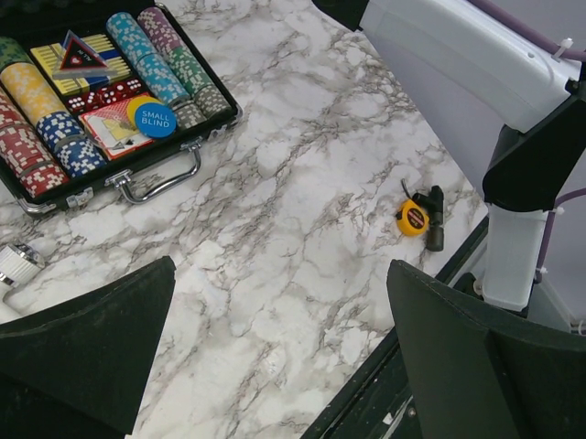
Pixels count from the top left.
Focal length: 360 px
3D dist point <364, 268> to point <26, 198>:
46 cm.
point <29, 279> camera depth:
36 cm.
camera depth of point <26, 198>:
37 cm.
